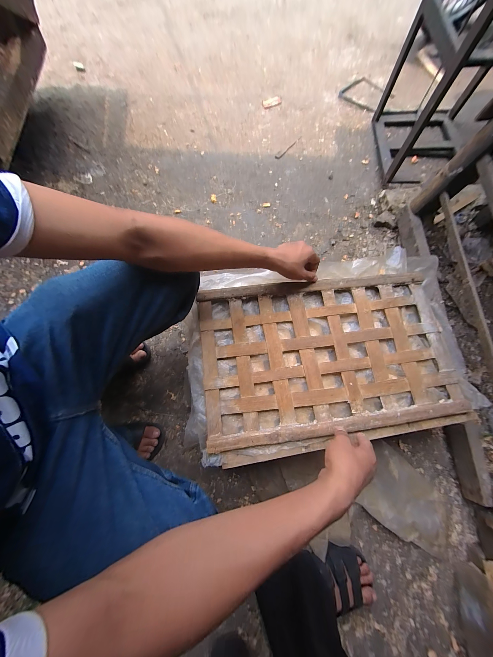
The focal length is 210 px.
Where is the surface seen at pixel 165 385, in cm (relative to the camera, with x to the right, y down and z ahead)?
(-23.7, 16.8, 61.5)

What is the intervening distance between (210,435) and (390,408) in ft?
1.22

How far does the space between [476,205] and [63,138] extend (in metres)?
1.56

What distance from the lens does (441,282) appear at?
0.71 metres

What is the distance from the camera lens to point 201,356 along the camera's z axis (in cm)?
45.5

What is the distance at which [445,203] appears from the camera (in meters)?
0.59

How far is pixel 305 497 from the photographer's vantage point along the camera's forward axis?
248 mm

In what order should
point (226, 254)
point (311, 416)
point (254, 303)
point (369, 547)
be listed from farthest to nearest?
point (369, 547)
point (254, 303)
point (311, 416)
point (226, 254)

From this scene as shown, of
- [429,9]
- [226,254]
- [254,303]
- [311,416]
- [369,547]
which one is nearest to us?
[226,254]

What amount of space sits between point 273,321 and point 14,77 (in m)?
1.07

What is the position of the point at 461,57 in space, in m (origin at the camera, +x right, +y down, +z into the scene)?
(0.511, -0.647, 0.497)

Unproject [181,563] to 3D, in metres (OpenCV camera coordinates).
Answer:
(-0.061, 0.221, 0.197)

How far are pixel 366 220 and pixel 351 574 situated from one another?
1041mm

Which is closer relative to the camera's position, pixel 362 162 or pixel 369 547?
pixel 369 547

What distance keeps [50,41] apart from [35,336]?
1.56 metres

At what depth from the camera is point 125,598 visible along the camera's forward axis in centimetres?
17.5

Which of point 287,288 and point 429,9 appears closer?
point 287,288

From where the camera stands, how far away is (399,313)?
0.50 metres

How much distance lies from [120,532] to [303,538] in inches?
8.57

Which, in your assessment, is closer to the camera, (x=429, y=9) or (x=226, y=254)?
(x=226, y=254)

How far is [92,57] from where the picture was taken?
0.94 metres

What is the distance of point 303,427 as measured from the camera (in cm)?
40.5

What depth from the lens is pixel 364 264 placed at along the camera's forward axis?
19.98 inches
